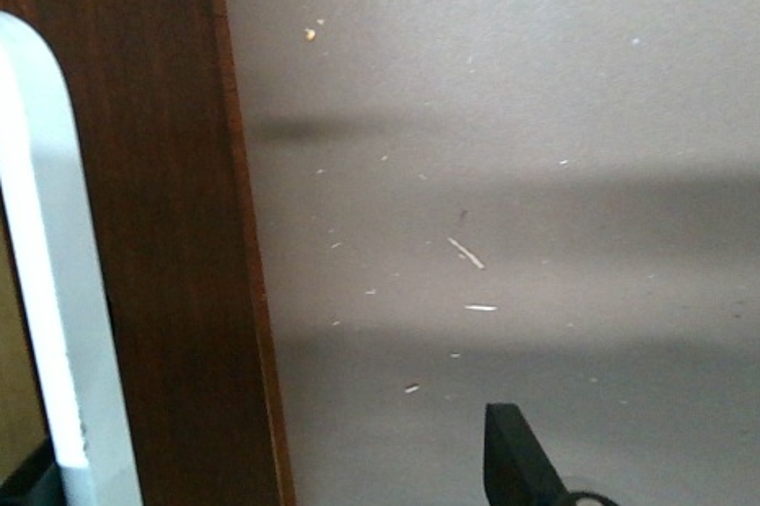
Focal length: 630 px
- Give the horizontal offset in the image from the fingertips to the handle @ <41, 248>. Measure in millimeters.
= left 44
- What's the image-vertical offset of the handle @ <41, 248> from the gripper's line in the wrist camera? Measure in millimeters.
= up 55
